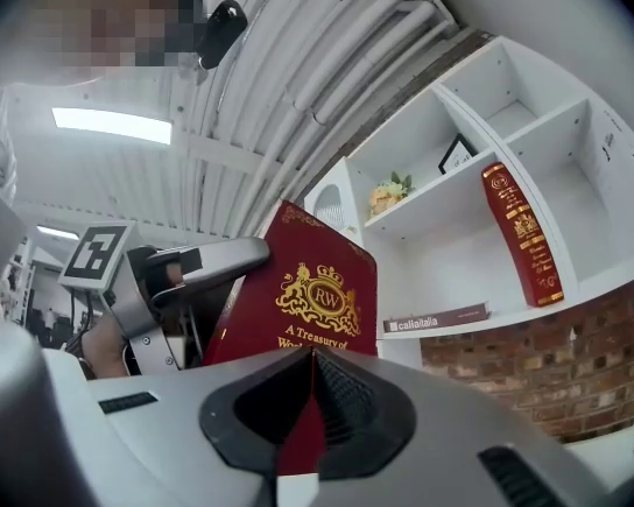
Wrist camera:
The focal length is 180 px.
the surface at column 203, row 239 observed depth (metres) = 2.96
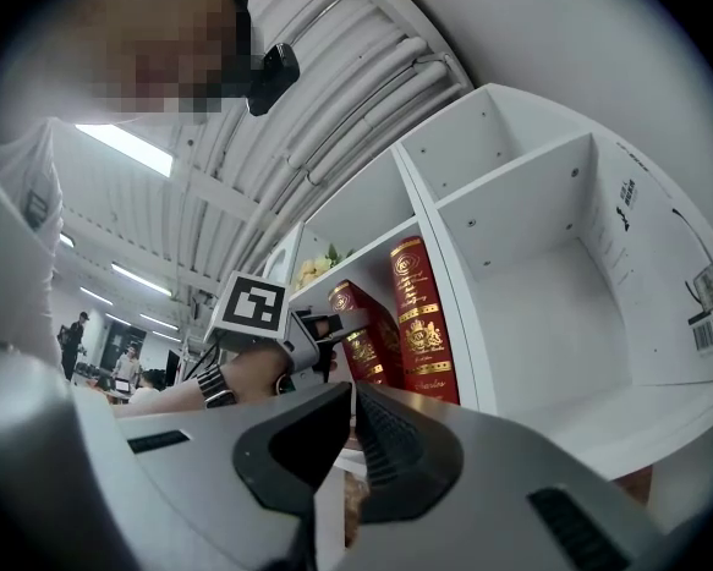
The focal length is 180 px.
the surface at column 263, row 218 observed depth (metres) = 1.35
